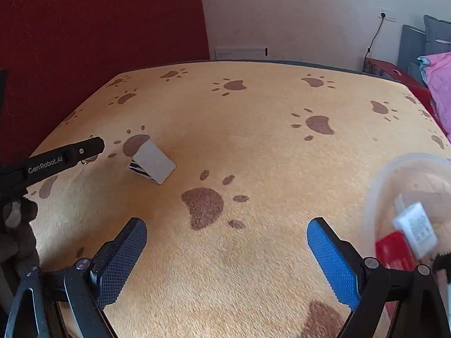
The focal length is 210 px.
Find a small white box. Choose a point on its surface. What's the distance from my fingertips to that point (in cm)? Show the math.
Where the fingertips would meet: at (229, 218), depth ≈ 12.9 cm
Small white box: at (150, 163), depth ≈ 20.8 cm
Ahead = object depth − fingertip depth = 20.8 − 12.9 = 7.9 cm
Right of the fingertips ≈ -8.2 cm
Down from the fingertips ≈ -3.3 cm
Total distance = √(ahead² + right² + down²) = √(7.9² + (-8.2)² + (-3.3)²) = 11.9 cm
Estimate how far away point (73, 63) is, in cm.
37.8
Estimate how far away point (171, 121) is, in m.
0.290
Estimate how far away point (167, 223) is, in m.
0.176
